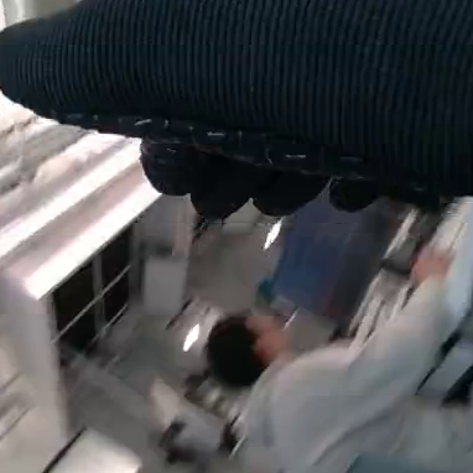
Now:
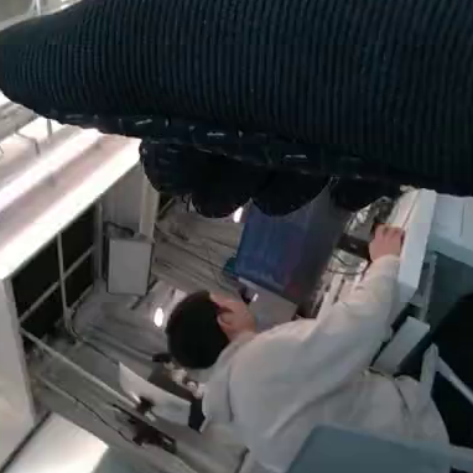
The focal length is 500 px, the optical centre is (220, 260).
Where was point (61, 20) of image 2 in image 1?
on the gripper
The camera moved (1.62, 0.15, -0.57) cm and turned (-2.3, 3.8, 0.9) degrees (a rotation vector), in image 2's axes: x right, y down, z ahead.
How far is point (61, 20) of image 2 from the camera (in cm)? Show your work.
Same point in image 1: it moves with the camera, so can't triangulate
Estimated depth ≈ 8.8 cm
